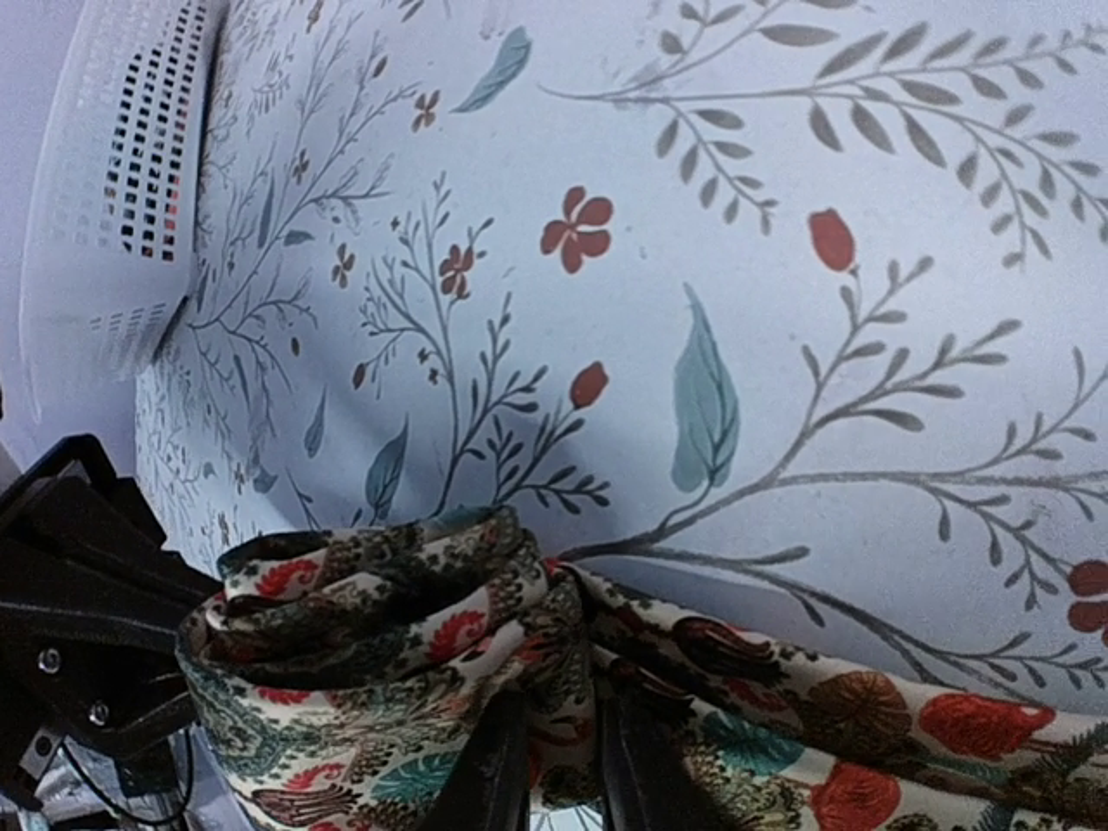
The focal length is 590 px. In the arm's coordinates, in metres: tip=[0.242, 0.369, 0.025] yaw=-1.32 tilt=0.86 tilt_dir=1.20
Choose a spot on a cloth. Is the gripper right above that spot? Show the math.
Cloth: at (343, 662)
Going straight down, the gripper lands at: (564, 713)
Gap right in the image ≈ -0.009 m
Gap up in the image ≈ 0.017 m
Image right, in the arm's axes = (cos(yaw), sin(yaw)) = (cos(-1.32), sin(-1.32)) = (0.248, -0.969)
Image up, in the arm's axes = (-sin(yaw), cos(yaw)) = (0.969, 0.248)
Move = gap right × image right + gap up × image up = -0.009 × (0.248, -0.969) + 0.017 × (0.969, 0.248) = (0.014, 0.013) m
Target = tip + move = (0.242, 0.369) + (0.014, 0.013) = (0.256, 0.382) m
Length of the move = √(0.014² + 0.013²) = 0.019 m
Lined up (within 0.02 m)? 0.019 < 0.02, so yes
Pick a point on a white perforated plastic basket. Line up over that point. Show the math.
White perforated plastic basket: at (106, 284)
Going straight down, the gripper lands at: (564, 713)
Gap right in the image ≈ -0.283 m
Gap up in the image ≈ 0.129 m
Image right, in the arm's axes = (cos(yaw), sin(yaw)) = (cos(-1.32), sin(-1.32)) = (0.248, -0.969)
Image up, in the arm's axes = (-sin(yaw), cos(yaw)) = (0.969, 0.248)
Move = gap right × image right + gap up × image up = -0.283 × (0.248, -0.969) + 0.129 × (0.969, 0.248) = (0.055, 0.306) m
Target = tip + move = (0.242, 0.369) + (0.055, 0.306) = (0.297, 0.675) m
Length of the move = √(0.055² + 0.306²) = 0.311 m
Lined up already (within 0.02 m)? 0.311 ≥ 0.02, so no
